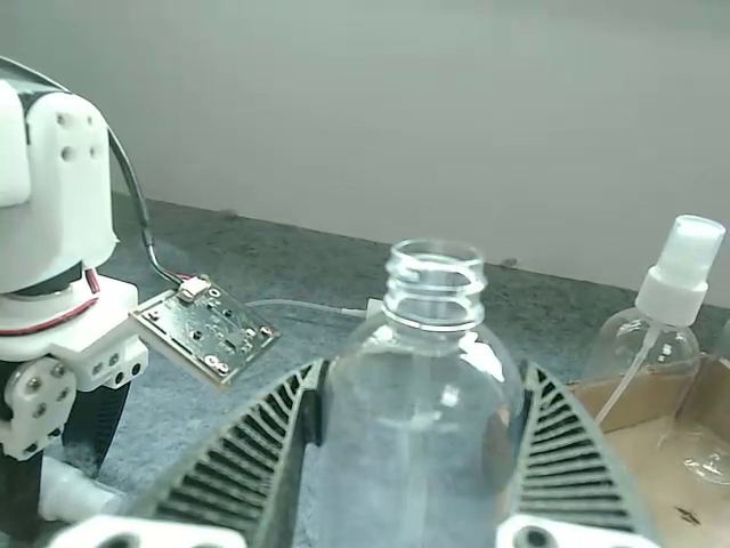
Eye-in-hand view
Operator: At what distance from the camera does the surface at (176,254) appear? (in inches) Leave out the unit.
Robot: 16.9
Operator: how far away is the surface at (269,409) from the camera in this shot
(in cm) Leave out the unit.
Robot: 11.0
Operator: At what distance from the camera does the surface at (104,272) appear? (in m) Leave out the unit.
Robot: 0.394
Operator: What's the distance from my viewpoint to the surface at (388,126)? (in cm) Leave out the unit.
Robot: 43.2
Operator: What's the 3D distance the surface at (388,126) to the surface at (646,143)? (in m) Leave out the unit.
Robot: 0.200
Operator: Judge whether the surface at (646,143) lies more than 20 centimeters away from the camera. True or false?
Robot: true
